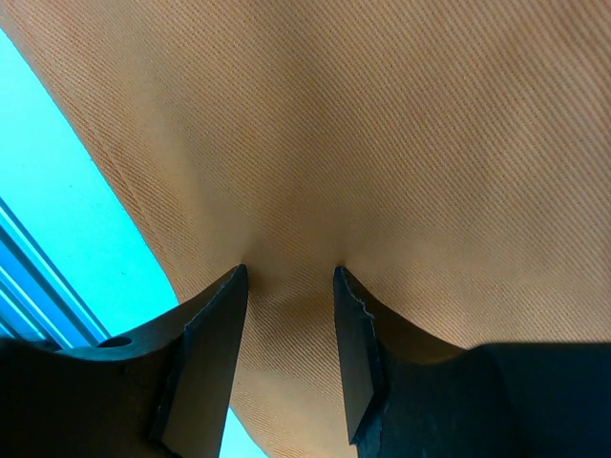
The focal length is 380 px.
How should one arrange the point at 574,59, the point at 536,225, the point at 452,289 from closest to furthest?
the point at 574,59 < the point at 536,225 < the point at 452,289

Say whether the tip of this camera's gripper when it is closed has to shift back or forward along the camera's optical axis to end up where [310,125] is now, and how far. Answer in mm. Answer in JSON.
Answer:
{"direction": "back", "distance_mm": 31}

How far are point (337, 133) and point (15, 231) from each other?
178 mm

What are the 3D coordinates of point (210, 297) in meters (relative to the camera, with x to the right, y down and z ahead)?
(-0.027, 0.018, 0.108)

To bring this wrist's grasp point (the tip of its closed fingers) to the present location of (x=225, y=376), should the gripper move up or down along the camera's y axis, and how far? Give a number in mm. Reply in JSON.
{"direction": "down", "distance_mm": 26}

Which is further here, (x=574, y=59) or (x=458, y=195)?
(x=458, y=195)

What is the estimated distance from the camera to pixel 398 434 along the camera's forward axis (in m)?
0.063

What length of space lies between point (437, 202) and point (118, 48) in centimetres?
11.5

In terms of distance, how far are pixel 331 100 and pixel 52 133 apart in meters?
0.113

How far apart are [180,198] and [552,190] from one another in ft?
0.424

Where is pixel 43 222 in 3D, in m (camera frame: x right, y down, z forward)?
(-0.126, -0.006, 0.177)

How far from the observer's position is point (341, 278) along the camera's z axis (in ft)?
0.430

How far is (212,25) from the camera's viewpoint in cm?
10.9

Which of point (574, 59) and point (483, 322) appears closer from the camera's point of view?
point (574, 59)

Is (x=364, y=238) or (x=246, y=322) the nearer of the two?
(x=364, y=238)

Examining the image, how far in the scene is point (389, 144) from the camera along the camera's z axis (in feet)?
0.381

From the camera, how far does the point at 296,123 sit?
0.391 feet

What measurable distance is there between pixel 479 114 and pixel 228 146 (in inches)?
3.15

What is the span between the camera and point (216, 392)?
0.324 ft

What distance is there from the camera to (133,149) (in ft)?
0.461

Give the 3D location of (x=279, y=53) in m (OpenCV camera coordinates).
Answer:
(-0.008, -0.053, 0.109)

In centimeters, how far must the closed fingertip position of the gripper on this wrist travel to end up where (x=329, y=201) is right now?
3.6

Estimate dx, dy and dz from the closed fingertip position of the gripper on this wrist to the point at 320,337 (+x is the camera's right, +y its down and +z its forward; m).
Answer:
(0.013, 0.028, 0.011)

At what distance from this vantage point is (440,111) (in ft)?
0.352

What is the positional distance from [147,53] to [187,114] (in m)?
0.021

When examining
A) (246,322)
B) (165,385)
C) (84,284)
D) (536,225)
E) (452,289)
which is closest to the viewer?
(165,385)

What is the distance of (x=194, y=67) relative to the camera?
0.385 ft
